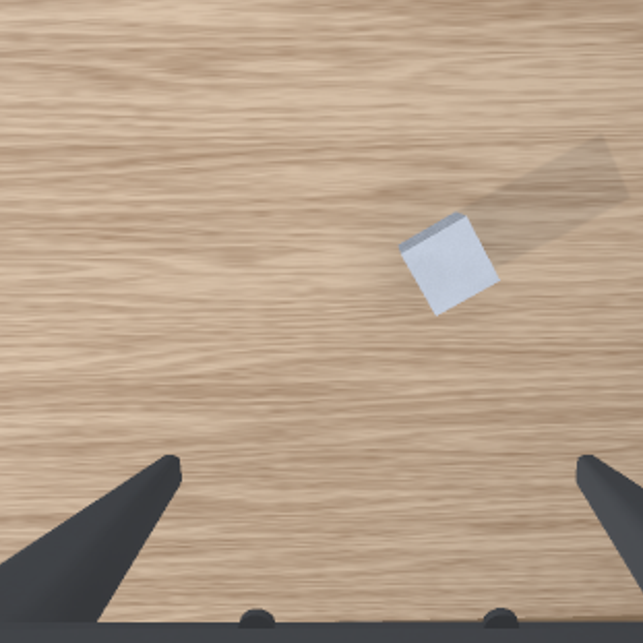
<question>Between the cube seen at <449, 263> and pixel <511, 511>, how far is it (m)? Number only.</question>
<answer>0.139</answer>
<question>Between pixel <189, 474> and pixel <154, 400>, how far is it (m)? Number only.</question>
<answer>0.041</answer>
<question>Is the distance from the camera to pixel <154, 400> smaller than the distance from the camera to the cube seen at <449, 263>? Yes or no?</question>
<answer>no</answer>
